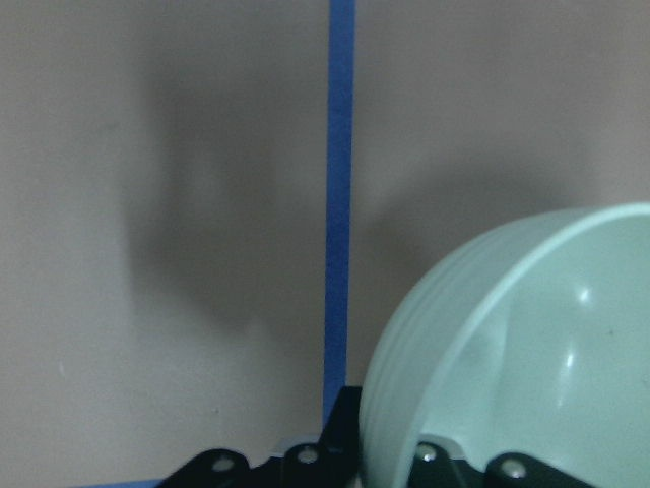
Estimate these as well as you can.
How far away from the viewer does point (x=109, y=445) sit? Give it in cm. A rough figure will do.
19 centimeters.

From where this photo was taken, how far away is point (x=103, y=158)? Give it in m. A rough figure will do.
0.17 meters.

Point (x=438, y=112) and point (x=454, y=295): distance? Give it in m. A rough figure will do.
0.10 meters.

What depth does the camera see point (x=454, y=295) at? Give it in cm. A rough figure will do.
12 centimeters.

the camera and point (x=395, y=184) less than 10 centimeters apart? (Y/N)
N.

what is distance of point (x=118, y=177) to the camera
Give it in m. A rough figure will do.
0.17 meters.

